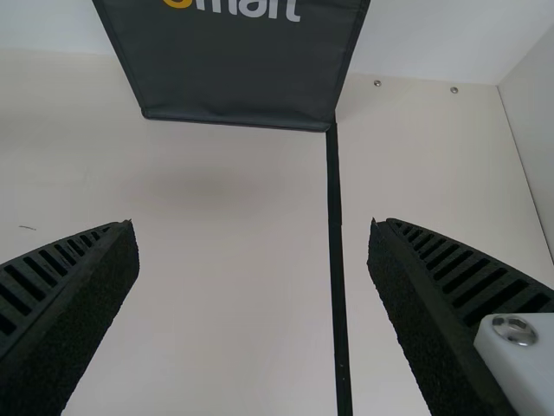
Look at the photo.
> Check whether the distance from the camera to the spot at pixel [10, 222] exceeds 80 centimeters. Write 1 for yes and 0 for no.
0
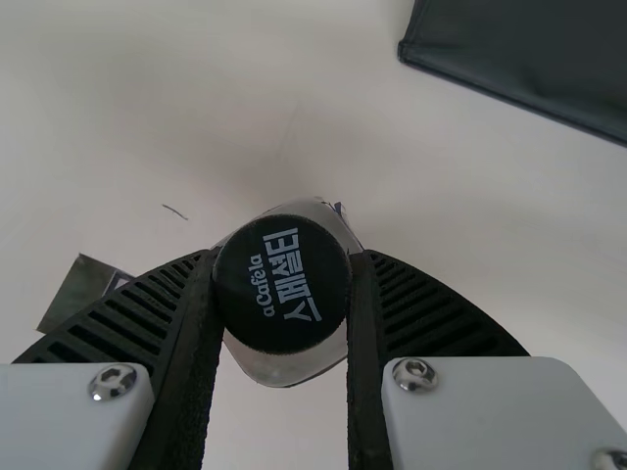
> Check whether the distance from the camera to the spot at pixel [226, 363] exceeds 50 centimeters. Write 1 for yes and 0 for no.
0
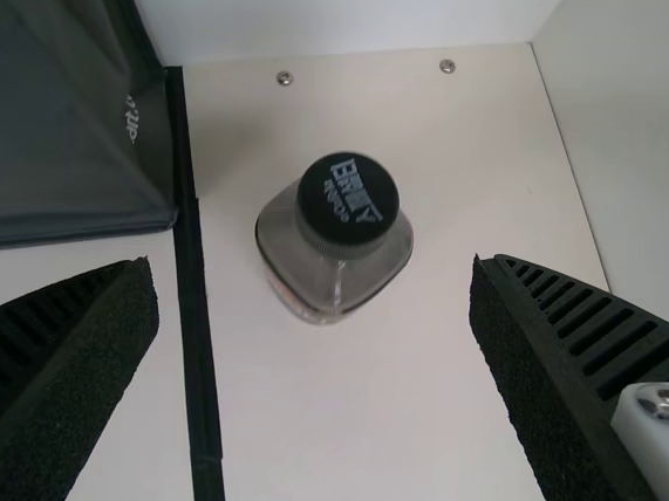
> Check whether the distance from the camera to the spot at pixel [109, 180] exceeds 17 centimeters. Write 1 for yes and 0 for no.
1
